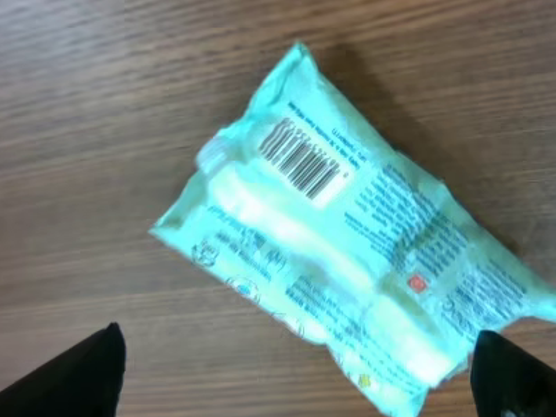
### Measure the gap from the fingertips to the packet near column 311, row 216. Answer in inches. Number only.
2.0

